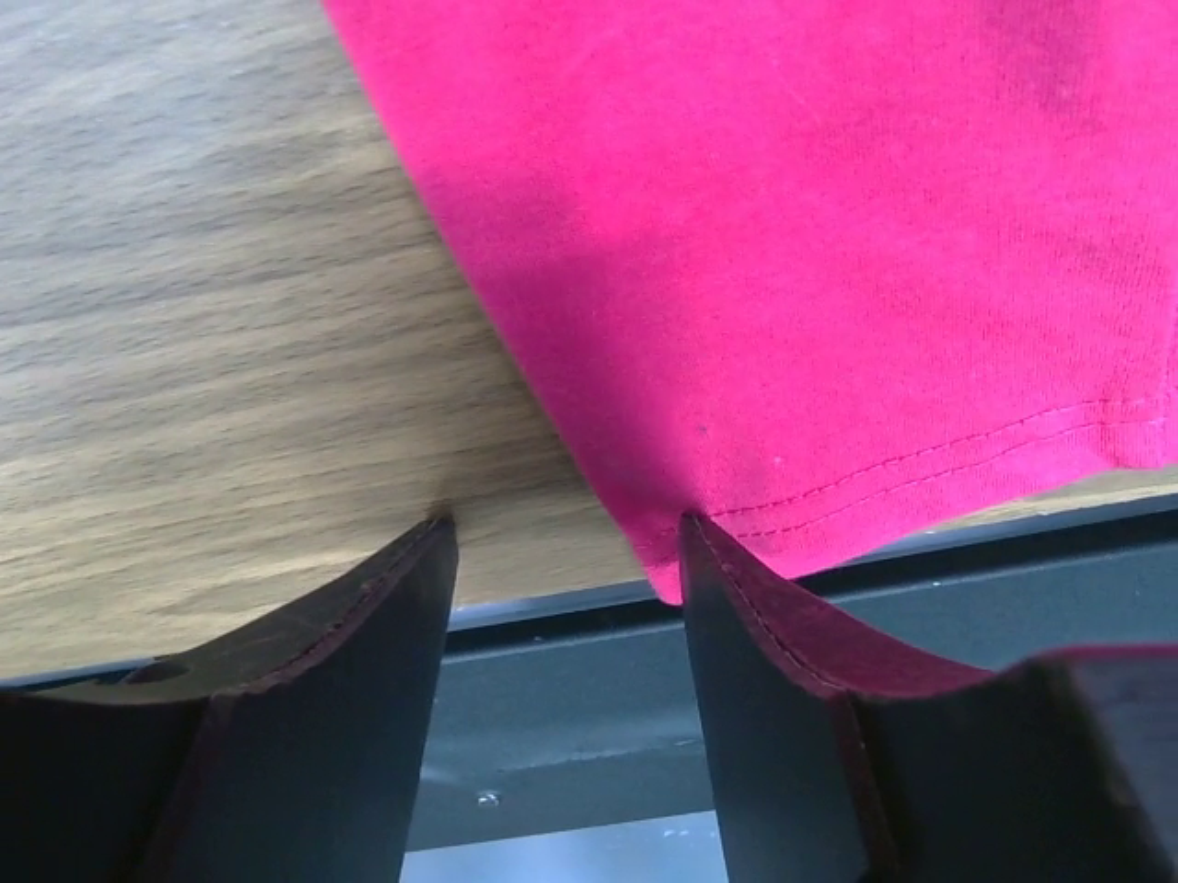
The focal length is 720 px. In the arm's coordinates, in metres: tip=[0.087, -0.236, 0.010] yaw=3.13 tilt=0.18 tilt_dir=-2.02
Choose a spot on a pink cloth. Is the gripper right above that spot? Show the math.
Pink cloth: at (819, 267)
Where the gripper would land: (565, 526)
Error right in the picture ≈ 0.040 m
Error up in the picture ≈ 0.059 m
Picture right, in the arm's axes = (cos(yaw), sin(yaw)) = (cos(3.13), sin(3.13)) = (-1.000, 0.012)
Picture up, in the arm's axes = (-sin(yaw), cos(yaw)) = (-0.012, -1.000)
Move = error right * picture right + error up * picture up = 0.040 * (-1.000, 0.012) + 0.059 * (-0.012, -1.000) = (-0.041, -0.059) m
Target = tip + move = (0.087, -0.236) + (-0.041, -0.059) = (0.046, -0.295) m
Length of the move = sqrt((-0.041)^2 + (-0.059)^2) = 0.072 m
Lined up (within 0.02 m)? 0.072 >= 0.02, so no
